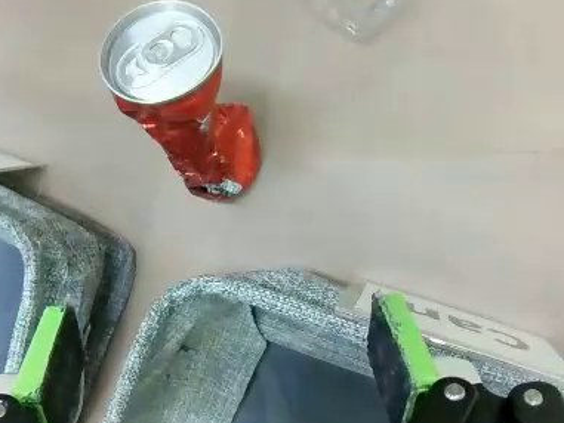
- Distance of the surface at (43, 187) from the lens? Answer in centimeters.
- 34.2cm.
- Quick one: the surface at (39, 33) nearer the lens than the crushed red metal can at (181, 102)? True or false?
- False.
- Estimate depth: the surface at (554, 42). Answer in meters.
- 0.294m.
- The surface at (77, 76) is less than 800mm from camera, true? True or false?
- True.
